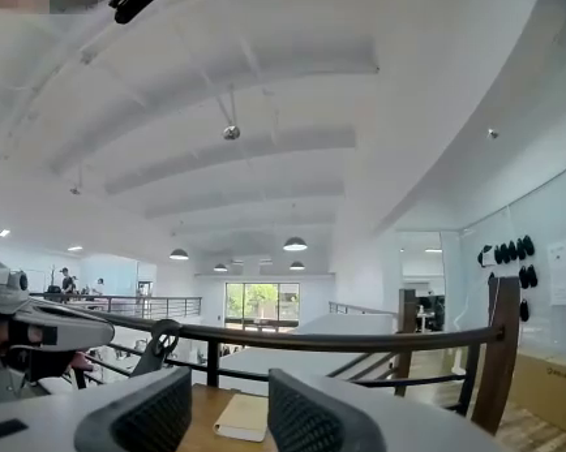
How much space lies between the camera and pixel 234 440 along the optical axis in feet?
1.181

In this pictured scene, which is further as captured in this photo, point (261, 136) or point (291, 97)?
point (261, 136)

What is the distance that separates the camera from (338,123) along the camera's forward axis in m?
3.164

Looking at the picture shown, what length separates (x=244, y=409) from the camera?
0.493 meters

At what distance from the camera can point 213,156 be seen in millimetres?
3561

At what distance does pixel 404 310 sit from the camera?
6.612ft

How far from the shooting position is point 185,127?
2796mm

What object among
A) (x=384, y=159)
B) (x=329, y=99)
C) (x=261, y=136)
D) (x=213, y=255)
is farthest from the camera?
(x=213, y=255)

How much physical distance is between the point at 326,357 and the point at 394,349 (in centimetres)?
153.2

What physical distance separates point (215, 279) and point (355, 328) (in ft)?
15.207

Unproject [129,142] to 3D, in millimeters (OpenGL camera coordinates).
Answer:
(-2506, 1607, -2733)

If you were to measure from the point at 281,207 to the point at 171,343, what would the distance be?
476.8 centimetres

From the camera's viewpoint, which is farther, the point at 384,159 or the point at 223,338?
the point at 384,159

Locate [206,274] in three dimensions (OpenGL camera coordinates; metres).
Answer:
(-2.332, -1.462, -5.632)

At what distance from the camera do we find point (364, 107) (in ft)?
9.000

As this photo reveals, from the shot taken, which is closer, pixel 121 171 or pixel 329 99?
pixel 329 99

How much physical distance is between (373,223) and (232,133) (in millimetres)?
2239

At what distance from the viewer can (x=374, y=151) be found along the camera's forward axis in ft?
8.762

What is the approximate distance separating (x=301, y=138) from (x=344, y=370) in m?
3.467

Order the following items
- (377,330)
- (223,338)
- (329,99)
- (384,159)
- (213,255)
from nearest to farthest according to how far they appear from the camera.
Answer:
(223,338)
(377,330)
(384,159)
(329,99)
(213,255)

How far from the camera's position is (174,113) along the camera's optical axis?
2298mm

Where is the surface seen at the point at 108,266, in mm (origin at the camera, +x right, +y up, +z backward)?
(-4950, -964, -4166)

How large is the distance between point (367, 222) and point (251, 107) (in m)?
2.416
